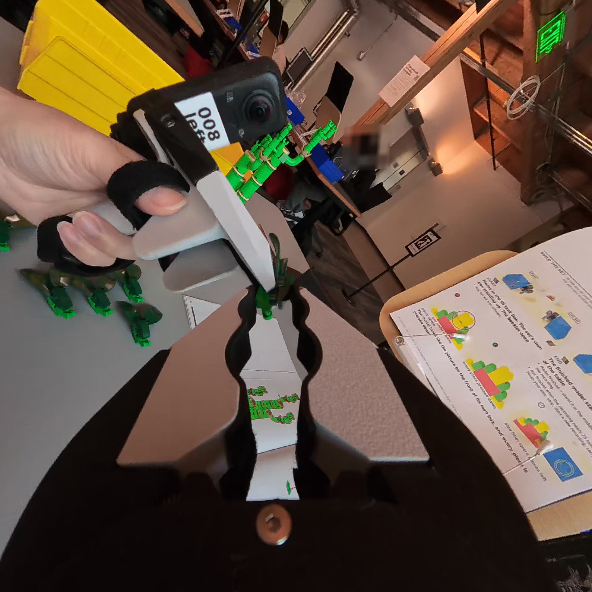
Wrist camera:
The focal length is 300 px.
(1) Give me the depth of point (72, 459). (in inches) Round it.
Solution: 2
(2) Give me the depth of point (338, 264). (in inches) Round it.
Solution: 164
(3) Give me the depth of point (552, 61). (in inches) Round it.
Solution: 144
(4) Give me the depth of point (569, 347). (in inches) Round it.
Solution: 16
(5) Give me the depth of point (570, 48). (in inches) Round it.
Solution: 143
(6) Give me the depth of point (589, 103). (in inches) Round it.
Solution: 167
